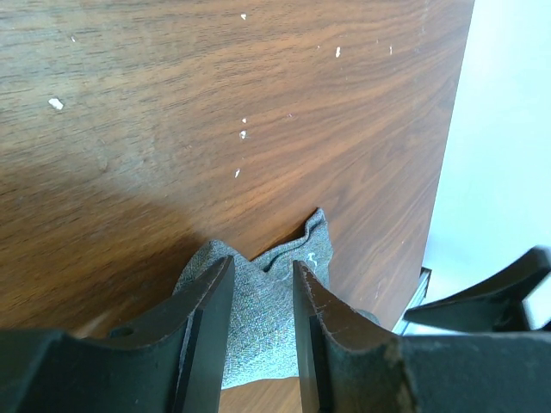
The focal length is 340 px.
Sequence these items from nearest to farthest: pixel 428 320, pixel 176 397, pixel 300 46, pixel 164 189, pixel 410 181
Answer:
pixel 176 397 < pixel 164 189 < pixel 300 46 < pixel 428 320 < pixel 410 181

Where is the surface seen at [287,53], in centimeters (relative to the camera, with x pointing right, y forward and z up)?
(0.3, 17.5, 8.2)

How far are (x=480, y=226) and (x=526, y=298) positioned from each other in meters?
0.397

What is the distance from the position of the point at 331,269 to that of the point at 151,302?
184mm

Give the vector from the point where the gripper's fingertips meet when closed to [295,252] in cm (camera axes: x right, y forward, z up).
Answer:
(1.8, 7.7, -0.5)

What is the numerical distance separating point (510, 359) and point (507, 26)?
1.931 ft

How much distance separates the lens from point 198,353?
0.079 meters

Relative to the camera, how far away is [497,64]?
0.489m

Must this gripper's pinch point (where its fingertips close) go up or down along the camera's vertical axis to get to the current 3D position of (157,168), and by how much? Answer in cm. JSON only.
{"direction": "up", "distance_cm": 4.1}

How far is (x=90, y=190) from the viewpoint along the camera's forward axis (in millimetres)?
116

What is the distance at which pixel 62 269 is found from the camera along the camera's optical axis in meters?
0.116

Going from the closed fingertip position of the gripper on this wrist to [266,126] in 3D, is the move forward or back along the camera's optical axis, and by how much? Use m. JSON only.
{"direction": "forward", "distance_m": 0.031}

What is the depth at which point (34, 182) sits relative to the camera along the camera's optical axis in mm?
102

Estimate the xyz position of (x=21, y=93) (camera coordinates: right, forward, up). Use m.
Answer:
(-0.073, 0.093, 0.033)

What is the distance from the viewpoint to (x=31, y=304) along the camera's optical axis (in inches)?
4.36

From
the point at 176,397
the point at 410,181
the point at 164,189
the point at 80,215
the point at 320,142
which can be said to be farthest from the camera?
the point at 410,181

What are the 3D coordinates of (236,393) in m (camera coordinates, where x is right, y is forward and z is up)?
(-0.031, 0.233, -0.129)

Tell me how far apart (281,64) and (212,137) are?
5.7 cm

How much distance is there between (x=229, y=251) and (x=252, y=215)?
0.033m

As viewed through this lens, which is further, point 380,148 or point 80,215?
point 380,148

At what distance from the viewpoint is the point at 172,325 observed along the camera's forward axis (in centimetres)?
7.5

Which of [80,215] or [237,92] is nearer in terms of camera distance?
[80,215]

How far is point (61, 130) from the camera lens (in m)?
0.104

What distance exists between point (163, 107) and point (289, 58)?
0.268 feet

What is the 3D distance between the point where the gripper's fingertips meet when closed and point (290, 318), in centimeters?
4.5

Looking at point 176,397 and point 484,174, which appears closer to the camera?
point 176,397

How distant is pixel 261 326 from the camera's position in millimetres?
161
